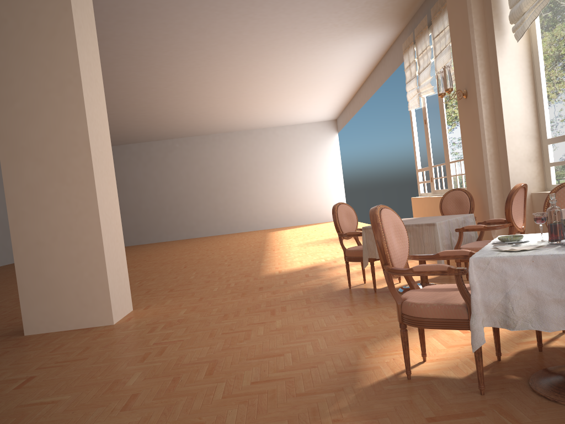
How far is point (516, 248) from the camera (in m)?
2.13
